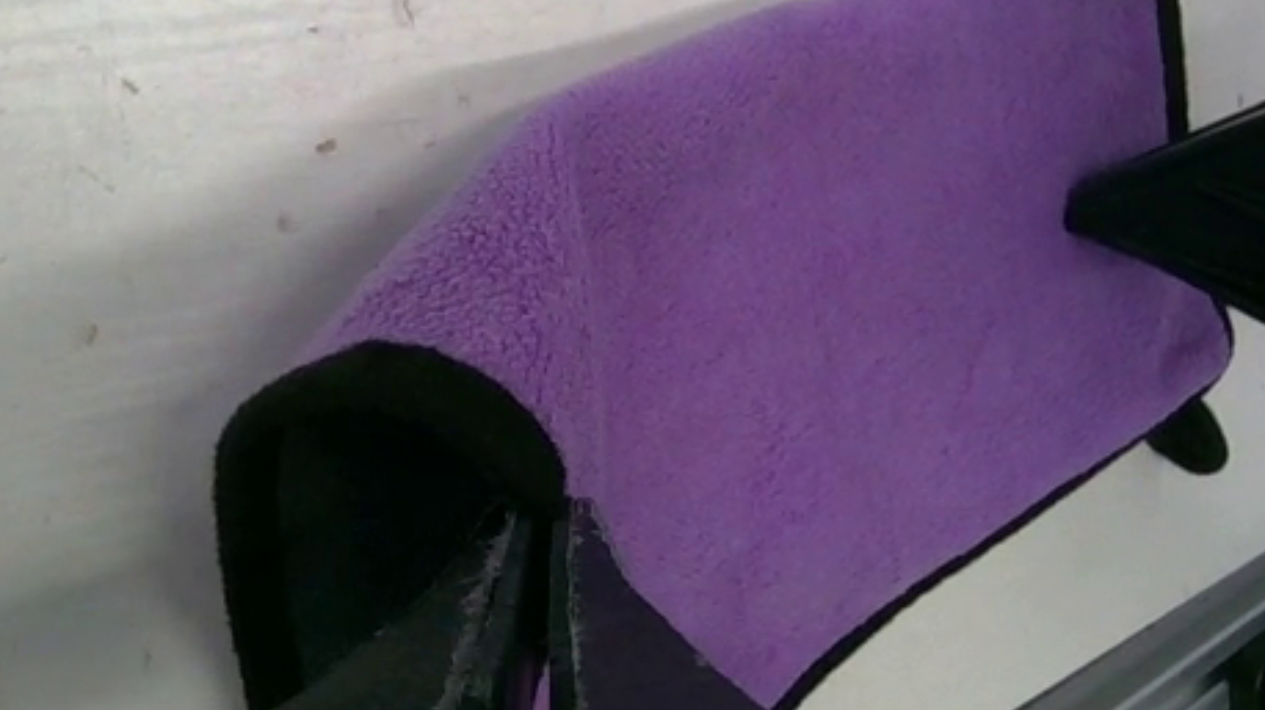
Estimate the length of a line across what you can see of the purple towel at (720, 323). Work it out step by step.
Physical size ≈ 14.4 cm
Edges: (646, 61), (820, 673)
Size in the image = sqrt((820 - 646)^2 + (673 - 61)^2) = 636 px
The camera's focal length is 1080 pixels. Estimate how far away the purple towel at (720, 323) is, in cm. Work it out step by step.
Distance from the camera = focal length * physical size / size in the image = 1080 * 14.4 / 636 = 24.5 cm
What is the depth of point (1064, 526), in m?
0.319
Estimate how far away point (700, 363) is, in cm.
22.6
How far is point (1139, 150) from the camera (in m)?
0.307
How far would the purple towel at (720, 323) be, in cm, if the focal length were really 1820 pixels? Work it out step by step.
Distance from the camera = focal length * physical size / size in the image = 1820 * 14.4 / 636 = 41.2 cm
